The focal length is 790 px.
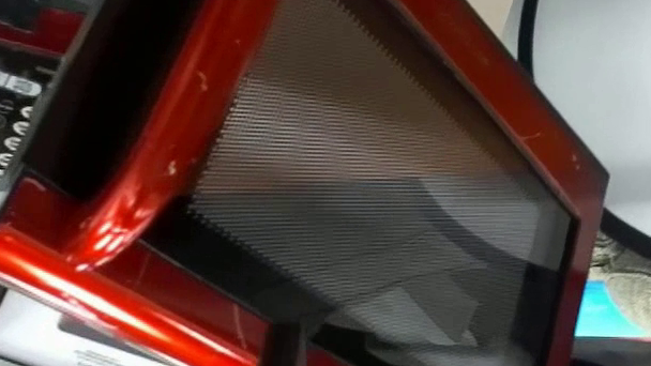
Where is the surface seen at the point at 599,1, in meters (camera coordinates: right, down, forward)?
(0.435, -0.287, 1.254)

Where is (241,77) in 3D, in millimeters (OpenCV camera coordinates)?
(-35, -44, 344)

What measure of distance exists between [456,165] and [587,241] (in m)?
0.146

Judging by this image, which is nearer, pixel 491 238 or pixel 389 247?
pixel 389 247

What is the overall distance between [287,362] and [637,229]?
0.951 m

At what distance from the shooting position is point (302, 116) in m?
0.405

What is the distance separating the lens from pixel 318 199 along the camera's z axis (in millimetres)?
404

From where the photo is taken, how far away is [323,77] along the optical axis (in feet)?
1.364

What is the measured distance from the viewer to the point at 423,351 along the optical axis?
1.438ft

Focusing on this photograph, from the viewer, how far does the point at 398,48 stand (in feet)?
1.489

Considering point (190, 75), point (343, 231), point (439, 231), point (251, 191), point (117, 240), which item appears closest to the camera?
point (117, 240)

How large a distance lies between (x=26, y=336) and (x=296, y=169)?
253 millimetres

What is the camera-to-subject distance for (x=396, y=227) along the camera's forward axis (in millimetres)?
443

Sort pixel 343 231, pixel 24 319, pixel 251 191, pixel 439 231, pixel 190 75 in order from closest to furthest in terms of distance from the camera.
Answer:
pixel 190 75 < pixel 251 191 < pixel 343 231 < pixel 439 231 < pixel 24 319

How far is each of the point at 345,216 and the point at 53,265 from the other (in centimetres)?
16.9

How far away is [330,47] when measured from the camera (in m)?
0.420

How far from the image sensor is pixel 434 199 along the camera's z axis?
466 mm

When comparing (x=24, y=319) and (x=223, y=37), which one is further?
(x=24, y=319)

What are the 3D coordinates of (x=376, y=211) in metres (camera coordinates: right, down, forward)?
(0.028, 0.016, 0.434)

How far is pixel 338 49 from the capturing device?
42.5cm

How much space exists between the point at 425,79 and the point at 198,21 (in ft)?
0.570

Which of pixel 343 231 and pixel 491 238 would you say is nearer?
pixel 343 231

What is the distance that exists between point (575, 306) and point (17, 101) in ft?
1.390
